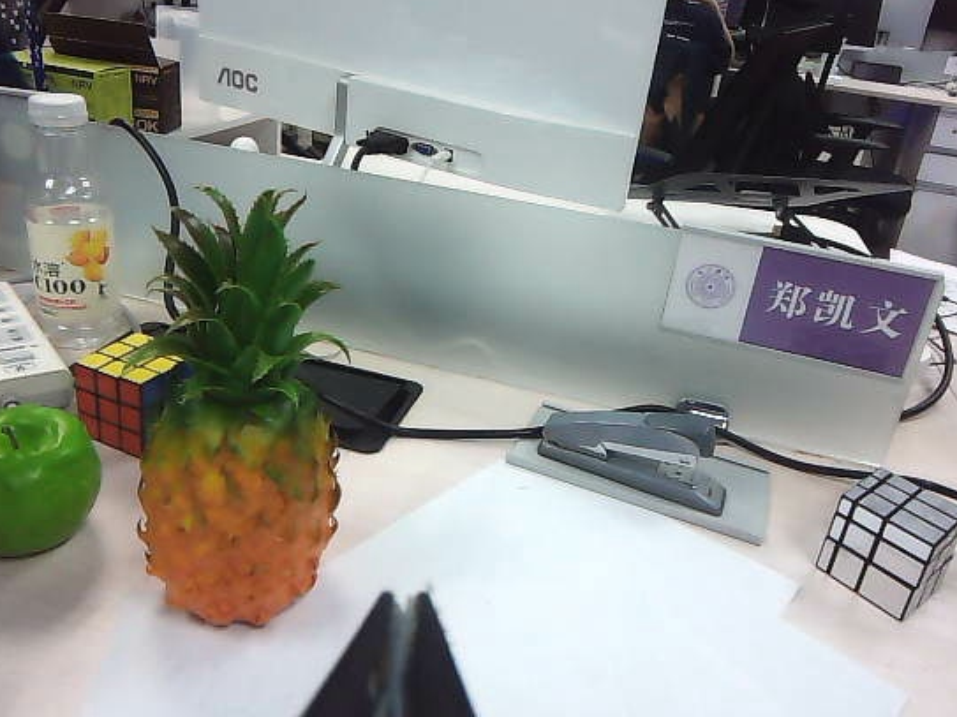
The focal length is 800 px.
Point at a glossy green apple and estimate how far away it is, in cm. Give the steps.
Pixel: (18, 488)
Edges: (3, 411), (38, 551)
Size in pixels = √((38 - 3)² + (551 - 411)²) = 144 px
True size ≈ 8.0 cm
Distance from the camera = focal length × true size / size in pixels = 800 × 8.0 / 144 = 44.4 cm
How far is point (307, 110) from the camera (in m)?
0.87
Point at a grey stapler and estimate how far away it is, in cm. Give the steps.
Pixel: (649, 451)
Edges: (627, 484), (651, 412)
Size in pixels = √((651 - 627)² + (484 - 412)²) = 76 px
True size ≈ 5.4 cm
Distance from the camera = focal length × true size / size in pixels = 800 × 5.4 / 76 = 56.8 cm
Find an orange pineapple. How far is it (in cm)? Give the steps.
Pixel: (238, 492)
Edges: (236, 212), (236, 620)
Size in pixels = 620 - 212 = 408 px
True size ≈ 20.6 cm
Distance from the camera = focal length × true size / size in pixels = 800 × 20.6 / 408 = 40.4 cm
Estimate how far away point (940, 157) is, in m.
3.49
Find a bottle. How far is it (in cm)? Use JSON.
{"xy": [69, 222], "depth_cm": 63.2}
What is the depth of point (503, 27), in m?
0.73
